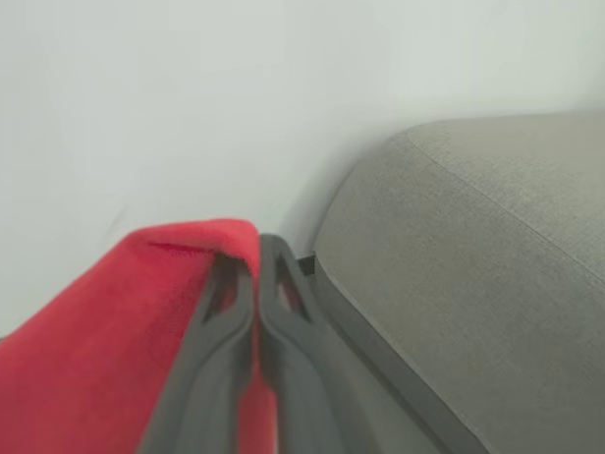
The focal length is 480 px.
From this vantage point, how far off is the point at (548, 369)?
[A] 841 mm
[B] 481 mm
[B] 481 mm
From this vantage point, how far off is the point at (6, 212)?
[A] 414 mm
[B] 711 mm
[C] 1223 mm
[A] 414 mm
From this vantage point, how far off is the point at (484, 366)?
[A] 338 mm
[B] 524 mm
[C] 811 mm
[B] 524 mm
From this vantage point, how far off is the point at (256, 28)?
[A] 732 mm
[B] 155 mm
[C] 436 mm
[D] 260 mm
[C] 436 mm
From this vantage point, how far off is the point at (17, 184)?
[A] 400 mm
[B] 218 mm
[A] 400 mm
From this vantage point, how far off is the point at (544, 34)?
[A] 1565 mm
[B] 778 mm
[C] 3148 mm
[B] 778 mm
